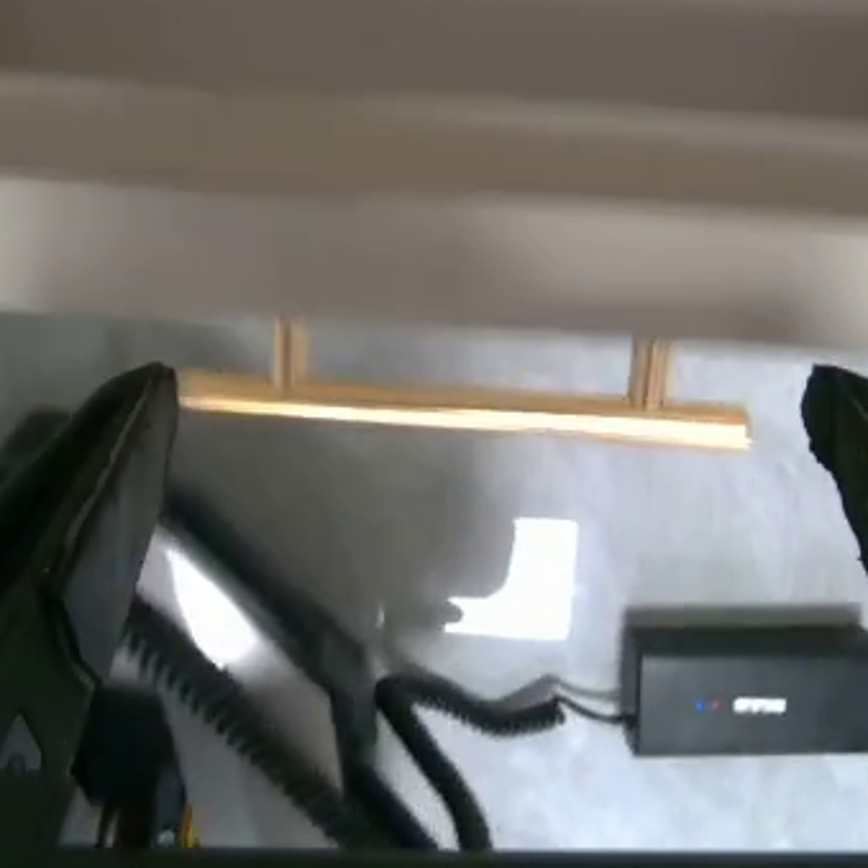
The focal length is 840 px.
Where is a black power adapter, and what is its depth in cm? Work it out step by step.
Location: (759, 679)
Edge pixels: (756, 628), (756, 754)
Apparent size = 754 - 628 = 126 px
Physical size ≈ 10.8 cm
Distance = focal length · physical size / apparent size = 840 · 10.8 / 126 = 72.0 cm
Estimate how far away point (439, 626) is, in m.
0.725
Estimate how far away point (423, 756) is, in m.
0.622
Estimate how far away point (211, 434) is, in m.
0.688
